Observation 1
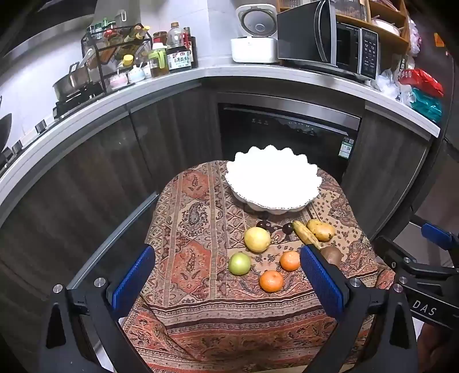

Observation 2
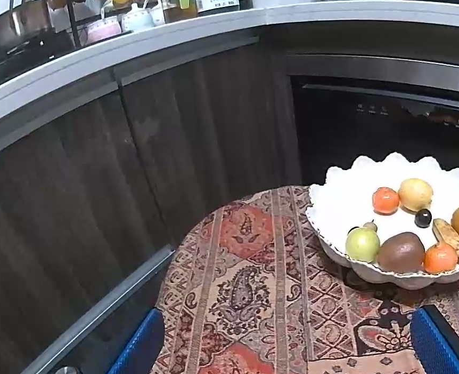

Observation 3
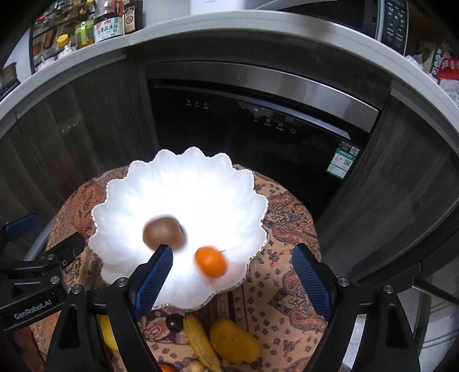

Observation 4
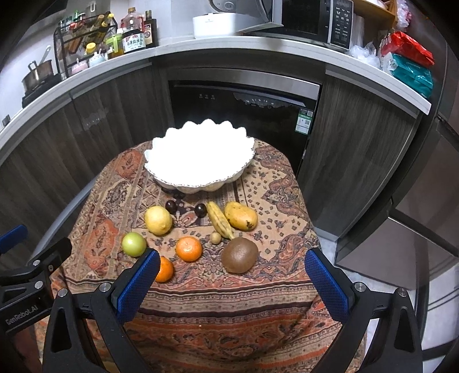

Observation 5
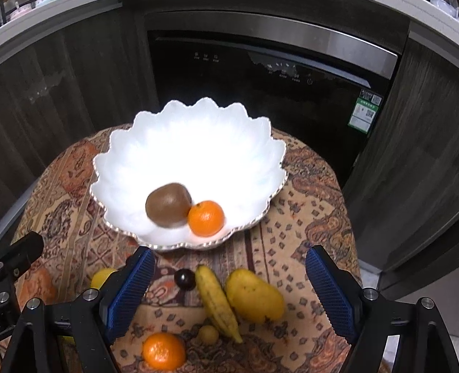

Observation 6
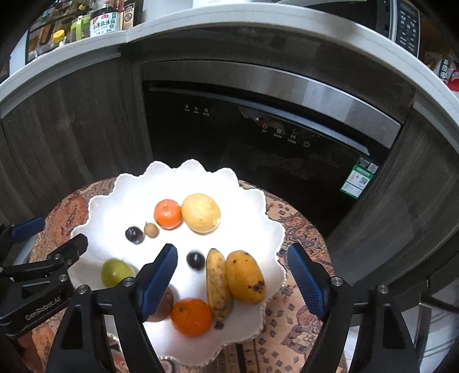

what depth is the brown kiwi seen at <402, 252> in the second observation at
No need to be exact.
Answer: 36 centimetres
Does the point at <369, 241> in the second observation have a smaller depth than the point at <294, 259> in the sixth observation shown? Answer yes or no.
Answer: no
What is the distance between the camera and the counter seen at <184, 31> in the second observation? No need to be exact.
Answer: 53 centimetres
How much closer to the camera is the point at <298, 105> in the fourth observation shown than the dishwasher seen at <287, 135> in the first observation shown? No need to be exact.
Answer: 19 centimetres
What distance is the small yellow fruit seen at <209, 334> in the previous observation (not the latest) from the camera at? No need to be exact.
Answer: 20 centimetres
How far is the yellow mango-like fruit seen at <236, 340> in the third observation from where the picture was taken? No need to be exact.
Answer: 17 centimetres
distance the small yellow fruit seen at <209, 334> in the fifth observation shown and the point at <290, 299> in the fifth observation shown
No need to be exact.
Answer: 11 centimetres
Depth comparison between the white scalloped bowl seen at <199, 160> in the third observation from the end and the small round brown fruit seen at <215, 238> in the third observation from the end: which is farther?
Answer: the white scalloped bowl
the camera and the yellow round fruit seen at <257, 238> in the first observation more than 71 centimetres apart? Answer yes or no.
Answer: no
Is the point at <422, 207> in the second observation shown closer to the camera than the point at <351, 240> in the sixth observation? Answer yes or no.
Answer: no
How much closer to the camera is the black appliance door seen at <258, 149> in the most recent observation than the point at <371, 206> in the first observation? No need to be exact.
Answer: 26 centimetres
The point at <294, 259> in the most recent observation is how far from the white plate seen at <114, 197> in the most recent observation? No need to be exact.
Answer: 27 centimetres
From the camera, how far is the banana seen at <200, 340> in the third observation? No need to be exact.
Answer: 17 centimetres
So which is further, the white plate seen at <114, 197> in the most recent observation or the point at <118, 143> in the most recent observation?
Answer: the point at <118, 143> in the most recent observation
